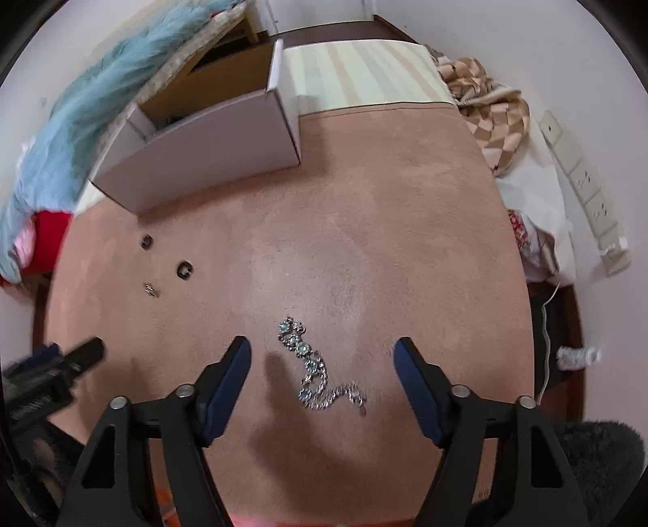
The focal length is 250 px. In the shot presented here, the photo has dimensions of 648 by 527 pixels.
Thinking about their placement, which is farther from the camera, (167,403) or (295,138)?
(295,138)

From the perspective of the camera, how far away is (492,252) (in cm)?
13.4

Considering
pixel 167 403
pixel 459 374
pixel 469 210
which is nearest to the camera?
pixel 167 403

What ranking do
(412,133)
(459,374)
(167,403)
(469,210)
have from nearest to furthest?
(167,403), (459,374), (469,210), (412,133)

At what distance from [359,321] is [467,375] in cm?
7.1

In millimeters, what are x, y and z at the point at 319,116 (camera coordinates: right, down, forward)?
(-2, -147, 197)

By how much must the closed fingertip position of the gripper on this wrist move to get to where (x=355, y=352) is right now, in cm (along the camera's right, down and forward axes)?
(1.7, 0.5, 0.1)

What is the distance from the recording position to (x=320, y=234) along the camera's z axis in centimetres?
15.6

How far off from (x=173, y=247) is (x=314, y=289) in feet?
0.404

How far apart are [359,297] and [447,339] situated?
57mm

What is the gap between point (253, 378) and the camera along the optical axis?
13.4cm

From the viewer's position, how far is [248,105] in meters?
0.120

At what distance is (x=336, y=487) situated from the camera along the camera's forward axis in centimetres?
10.5

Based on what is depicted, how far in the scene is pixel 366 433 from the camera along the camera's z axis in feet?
0.375

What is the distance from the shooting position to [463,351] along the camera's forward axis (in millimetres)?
120

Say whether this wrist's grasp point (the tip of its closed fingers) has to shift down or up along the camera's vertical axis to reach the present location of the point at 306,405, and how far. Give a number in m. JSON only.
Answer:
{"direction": "down", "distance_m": 0.035}

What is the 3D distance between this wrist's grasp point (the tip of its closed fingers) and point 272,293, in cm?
4.5

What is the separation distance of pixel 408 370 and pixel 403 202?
109 millimetres

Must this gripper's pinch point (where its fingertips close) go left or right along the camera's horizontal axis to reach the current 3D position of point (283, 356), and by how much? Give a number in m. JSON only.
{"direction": "left", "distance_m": 0.023}

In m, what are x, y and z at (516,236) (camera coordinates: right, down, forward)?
(0.406, -0.081, 0.401)

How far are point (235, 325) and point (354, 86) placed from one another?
256 mm

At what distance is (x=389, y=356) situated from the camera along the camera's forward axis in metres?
0.127

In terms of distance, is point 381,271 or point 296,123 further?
point 296,123

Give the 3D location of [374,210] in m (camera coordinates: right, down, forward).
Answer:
(0.034, -0.042, 0.155)

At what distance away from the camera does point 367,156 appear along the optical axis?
17.1cm

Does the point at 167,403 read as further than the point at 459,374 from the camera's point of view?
No

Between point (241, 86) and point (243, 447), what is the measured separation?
0.310 m
